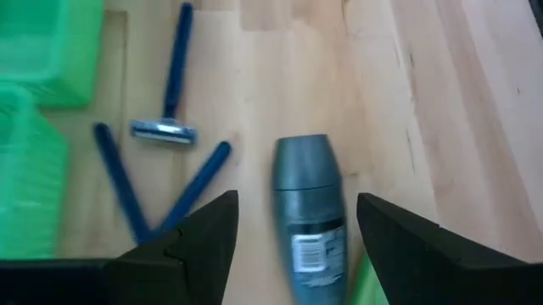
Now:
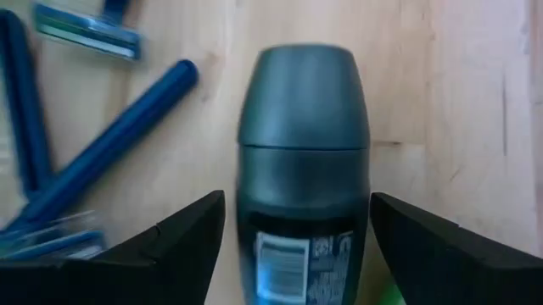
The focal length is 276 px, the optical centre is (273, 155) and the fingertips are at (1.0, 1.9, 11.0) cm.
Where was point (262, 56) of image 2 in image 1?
[279, 143]
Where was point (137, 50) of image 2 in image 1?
[192, 139]
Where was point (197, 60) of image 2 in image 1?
[229, 139]
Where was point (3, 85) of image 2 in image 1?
[107, 170]
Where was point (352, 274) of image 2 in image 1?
[345, 250]
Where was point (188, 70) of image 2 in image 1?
[227, 147]
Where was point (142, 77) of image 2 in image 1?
[194, 154]
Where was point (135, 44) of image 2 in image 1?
[191, 135]
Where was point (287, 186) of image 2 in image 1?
[305, 208]
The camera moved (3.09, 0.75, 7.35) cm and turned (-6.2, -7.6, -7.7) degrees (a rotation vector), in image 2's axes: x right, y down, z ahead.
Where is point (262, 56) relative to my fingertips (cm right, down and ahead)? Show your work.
Match in image 1: (279, 143)
Lens distortion: small
With the camera's turn undone = (279, 143) rotated by (6.2, 7.6, 7.7) degrees = (320, 116)
Shift in y = 116 - 56 = 60 px
Pixels from centre = 116 - 155 = -39 px
Depth = (focal length * move down - pixels from centre * move ahead) / shift = (276 * 0.75 - (-39) * 7.35) / 60 = (207 - (-286.65)) / 60 = 493.65 / 60 = 8.2 cm
Right of the camera = (x - centre x) * depth / focal length = (262 - 273) * 8.2 / 276 = -0.3 cm
Down from the camera = (y - centre y) * depth / focal length = (56 - 155) * 8.2 / 276 = -2.9 cm
Offset = (right, down, depth) - fingertips = (-0.3, -2.9, 8.2) - (1.0, 1.9, 11.0) = (-1.3, -4.8, -2.8) cm
If I closed now, would that point be between the fingertips? no
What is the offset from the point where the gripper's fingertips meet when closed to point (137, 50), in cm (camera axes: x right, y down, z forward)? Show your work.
Match in image 1: (192, 139)
Lens distortion: small
With the camera's turn undone = (192, 139) rotated by (6.2, 7.6, 7.7) degrees = (234, 101)
Shift in x = 234 - 137 = 97 px
Pixels from centre = 234 - 273 = -39 px
Depth = (focal length * move right - pixels from centre * move ahead) / shift = (276 * 3.09 - (-39) * 7.35) / 97 = (852.84 - (-286.65)) / 97 = 1139.49 / 97 = 11.7 cm
Right of the camera = (x - centre x) * depth / focal length = (137 - 273) * 11.7 / 276 = -5.8 cm
Down from the camera = (y - centre y) * depth / focal length = (50 - 155) * 11.7 / 276 = -4.5 cm
Offset = (right, down, depth) - fingertips = (-5.8, -4.5, 11.7) - (1.0, 1.9, 11.0) = (-6.8, -6.4, 0.7) cm
If I closed now, would that point be between the fingertips? no
